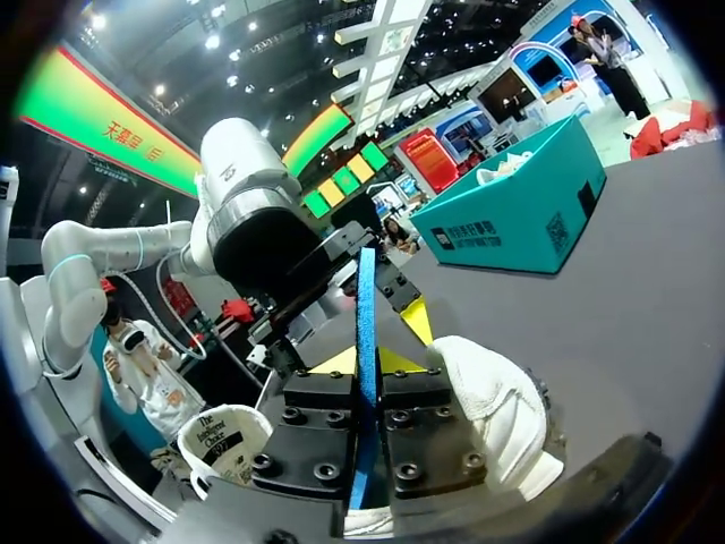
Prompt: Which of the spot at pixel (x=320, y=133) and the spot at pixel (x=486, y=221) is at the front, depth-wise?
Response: The spot at pixel (x=486, y=221).

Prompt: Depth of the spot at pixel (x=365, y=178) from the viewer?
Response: Approximately 7.07 m.

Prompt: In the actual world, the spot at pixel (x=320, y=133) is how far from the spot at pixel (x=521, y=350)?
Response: Approximately 7.32 m.

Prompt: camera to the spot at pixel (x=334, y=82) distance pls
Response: Approximately 5.03 m.

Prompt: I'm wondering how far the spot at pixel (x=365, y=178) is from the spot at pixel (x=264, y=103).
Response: Approximately 3.74 m.

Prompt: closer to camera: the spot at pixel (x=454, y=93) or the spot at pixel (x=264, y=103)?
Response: The spot at pixel (x=264, y=103).

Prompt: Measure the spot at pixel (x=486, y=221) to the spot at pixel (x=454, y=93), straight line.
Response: Approximately 8.90 m.

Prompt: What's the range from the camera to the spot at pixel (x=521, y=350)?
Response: Approximately 0.19 m.

